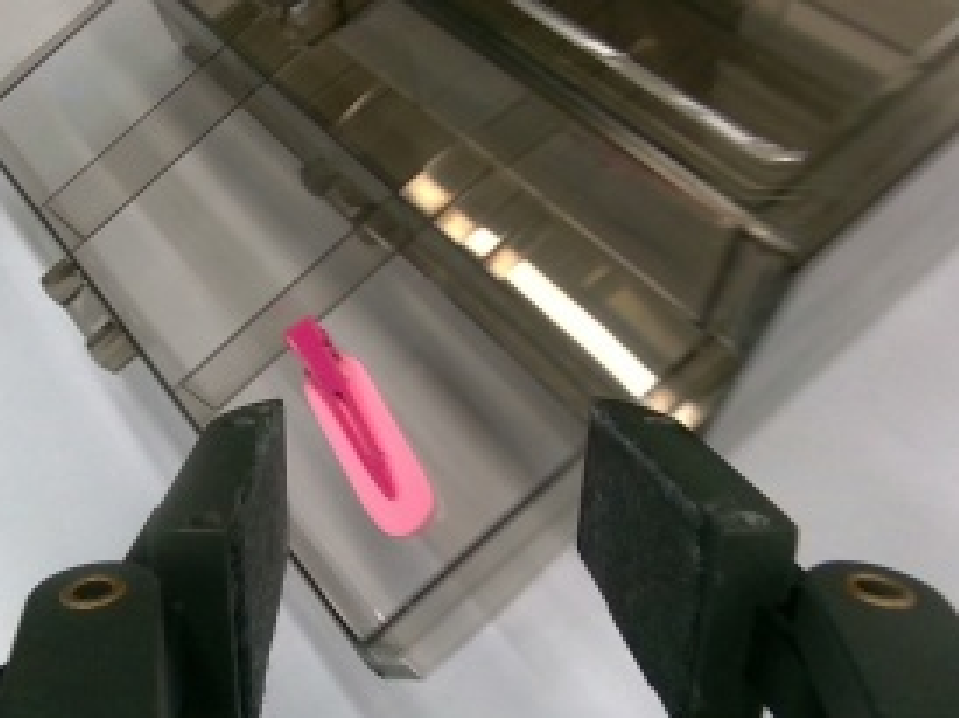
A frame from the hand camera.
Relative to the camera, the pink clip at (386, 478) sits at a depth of 0.159 meters.
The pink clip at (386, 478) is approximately 0.014 meters in width.
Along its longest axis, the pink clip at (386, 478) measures 0.053 meters.
